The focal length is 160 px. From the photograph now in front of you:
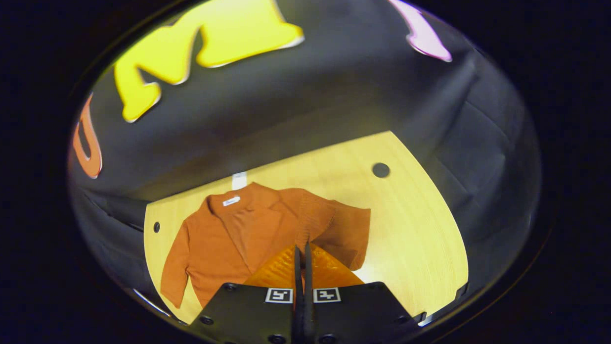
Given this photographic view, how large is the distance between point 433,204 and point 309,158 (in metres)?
0.409

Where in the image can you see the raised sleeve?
(315,218)

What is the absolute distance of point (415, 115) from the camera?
0.423 metres

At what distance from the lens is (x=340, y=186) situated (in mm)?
411

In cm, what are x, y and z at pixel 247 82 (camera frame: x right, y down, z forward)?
(-9.5, -17.1, 21.6)

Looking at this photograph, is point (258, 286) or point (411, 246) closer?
point (258, 286)

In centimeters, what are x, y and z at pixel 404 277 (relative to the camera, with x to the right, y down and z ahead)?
(22.5, 26.5, 22.8)

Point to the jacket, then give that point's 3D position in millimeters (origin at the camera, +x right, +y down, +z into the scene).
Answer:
(234, 232), at (-176, 168, 339)

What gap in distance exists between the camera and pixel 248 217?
37.2 cm

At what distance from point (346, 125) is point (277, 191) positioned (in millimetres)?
275

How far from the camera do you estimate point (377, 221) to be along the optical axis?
0.335 metres

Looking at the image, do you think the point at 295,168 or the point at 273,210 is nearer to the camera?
the point at 273,210

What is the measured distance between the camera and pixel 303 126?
0.368m

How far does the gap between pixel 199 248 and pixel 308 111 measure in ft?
1.545

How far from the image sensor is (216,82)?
195mm

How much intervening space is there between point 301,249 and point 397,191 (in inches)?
13.98

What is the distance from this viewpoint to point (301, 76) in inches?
9.24

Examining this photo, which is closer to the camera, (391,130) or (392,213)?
(392,213)

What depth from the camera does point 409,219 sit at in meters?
0.321
